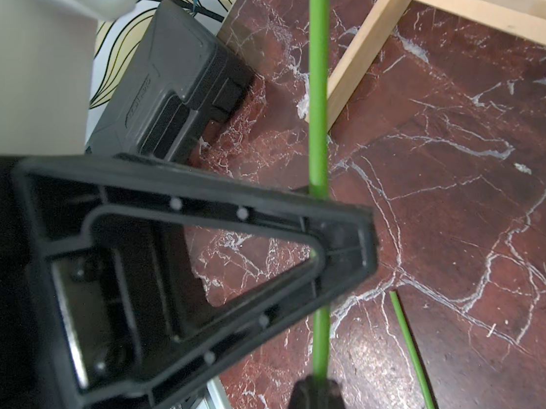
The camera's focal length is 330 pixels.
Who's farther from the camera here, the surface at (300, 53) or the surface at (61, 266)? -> When the surface at (300, 53) and the surface at (61, 266) are compared by camera distance, the farther is the surface at (300, 53).
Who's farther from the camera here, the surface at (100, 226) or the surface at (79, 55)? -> When the surface at (100, 226) and the surface at (79, 55) are compared by camera distance, the farther is the surface at (79, 55).
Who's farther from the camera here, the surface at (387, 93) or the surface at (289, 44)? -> When the surface at (387, 93) and the surface at (289, 44) are compared by camera distance, the farther is the surface at (289, 44).
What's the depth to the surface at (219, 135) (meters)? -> The range from the camera to the surface at (219, 135) is 0.427 m.
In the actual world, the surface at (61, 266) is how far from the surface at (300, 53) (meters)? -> Straight-line distance, the surface at (61, 266) to the surface at (300, 53): 0.338 m.
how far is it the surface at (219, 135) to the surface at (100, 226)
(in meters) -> The estimated distance from the surface at (100, 226) to the surface at (219, 135) is 0.358 m.
